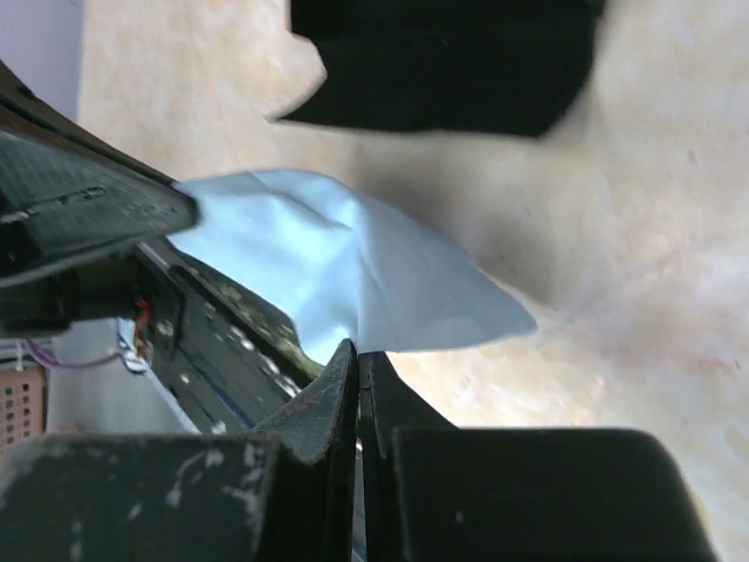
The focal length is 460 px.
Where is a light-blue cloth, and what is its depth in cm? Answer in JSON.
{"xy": [352, 268], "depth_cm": 15.3}
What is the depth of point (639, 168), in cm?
16.9
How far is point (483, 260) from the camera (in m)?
0.215
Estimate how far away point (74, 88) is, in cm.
60.9
